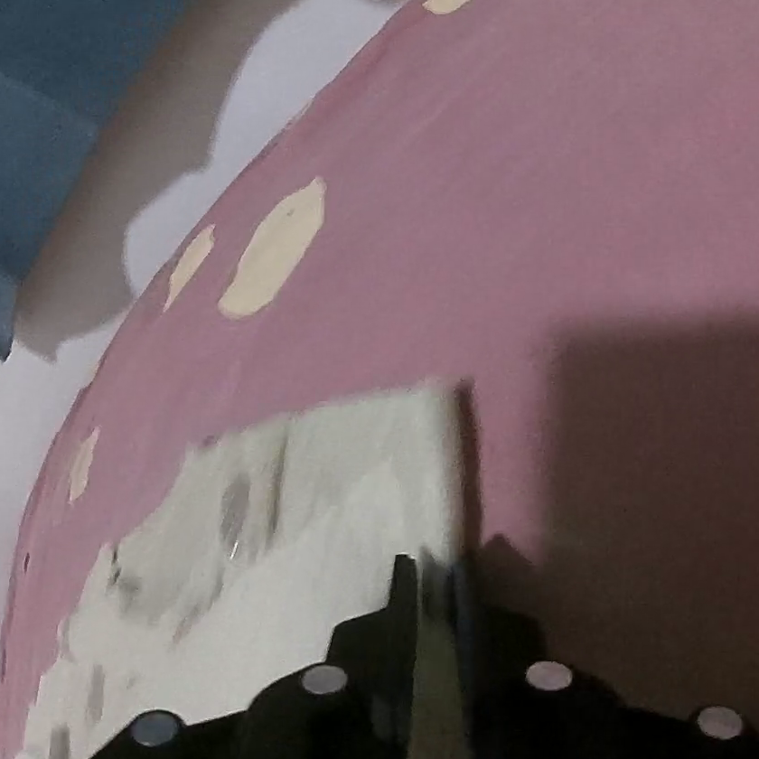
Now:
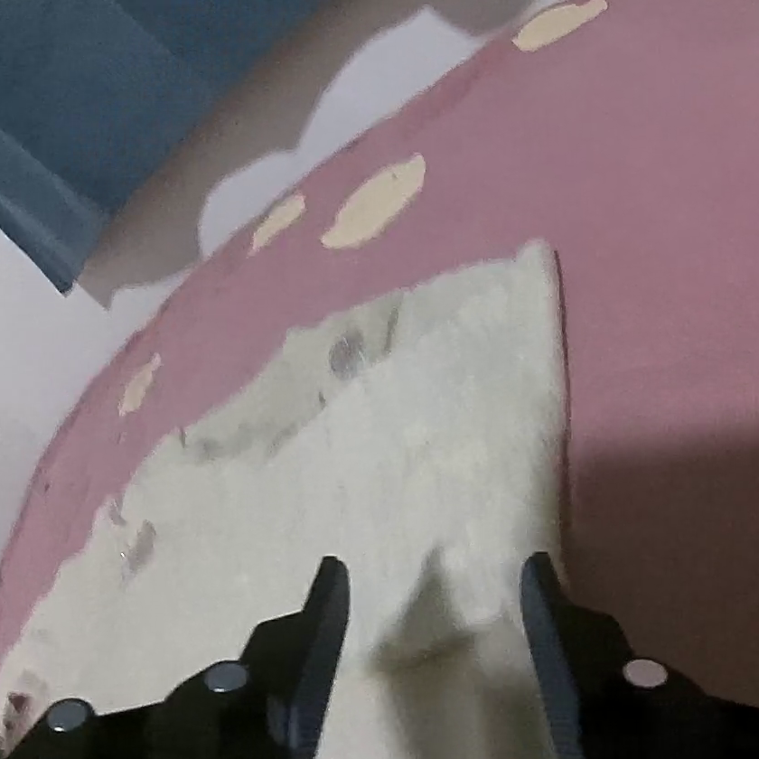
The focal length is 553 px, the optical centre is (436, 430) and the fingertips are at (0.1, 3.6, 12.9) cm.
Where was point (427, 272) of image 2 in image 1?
[320, 384]
